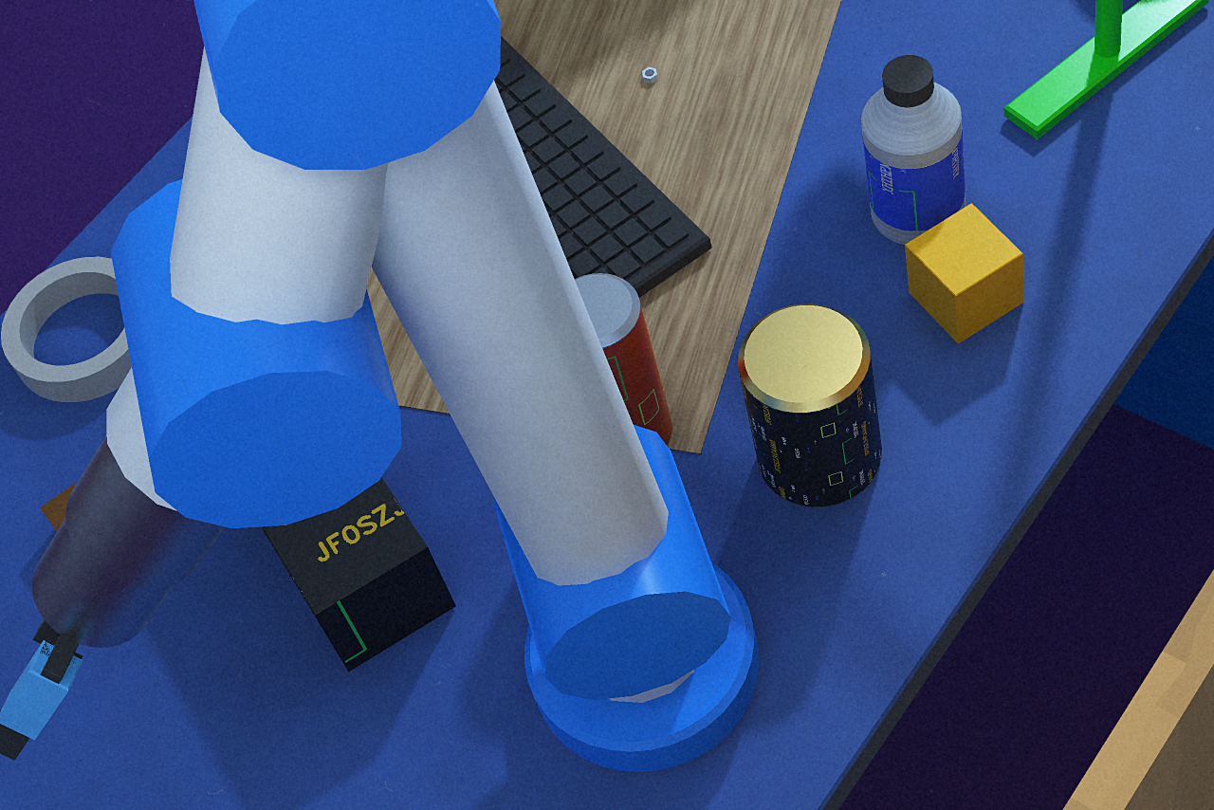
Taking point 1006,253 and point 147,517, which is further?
point 1006,253

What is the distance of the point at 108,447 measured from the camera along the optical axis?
90.0 cm

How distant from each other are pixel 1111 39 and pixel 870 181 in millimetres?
195

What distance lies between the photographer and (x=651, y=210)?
138.4 centimetres

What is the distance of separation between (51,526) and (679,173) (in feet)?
1.53

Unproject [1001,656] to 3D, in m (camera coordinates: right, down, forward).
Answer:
(0.382, 0.244, 2.070)

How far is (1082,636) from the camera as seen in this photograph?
206.7 cm

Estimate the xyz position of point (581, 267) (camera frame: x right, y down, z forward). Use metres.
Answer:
(-0.016, -0.088, 1.367)

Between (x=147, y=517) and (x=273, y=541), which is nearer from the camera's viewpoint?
(x=147, y=517)

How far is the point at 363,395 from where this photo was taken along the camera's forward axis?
0.81 meters

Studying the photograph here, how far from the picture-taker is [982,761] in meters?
2.01

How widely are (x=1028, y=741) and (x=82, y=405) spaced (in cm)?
101.7

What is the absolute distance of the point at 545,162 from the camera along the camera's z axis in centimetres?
142.2

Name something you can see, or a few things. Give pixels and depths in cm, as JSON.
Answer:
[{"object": "block", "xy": [965, 272], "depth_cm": 127.5}, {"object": "bottle", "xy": [912, 151], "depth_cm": 128.1}]

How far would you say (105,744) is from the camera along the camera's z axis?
125.4 cm

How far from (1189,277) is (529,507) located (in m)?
0.52

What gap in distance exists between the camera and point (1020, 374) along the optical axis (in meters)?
1.29

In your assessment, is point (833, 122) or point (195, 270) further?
point (833, 122)
